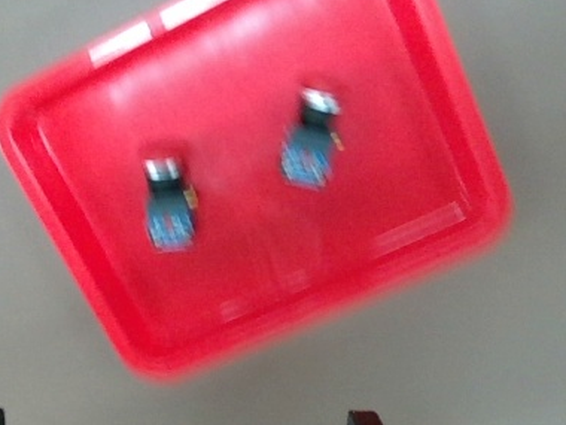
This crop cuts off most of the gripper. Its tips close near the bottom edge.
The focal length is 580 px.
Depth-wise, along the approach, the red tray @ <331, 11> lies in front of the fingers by 280mm.
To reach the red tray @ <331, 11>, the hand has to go right.
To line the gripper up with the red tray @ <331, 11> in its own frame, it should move 96mm right and 182mm up.
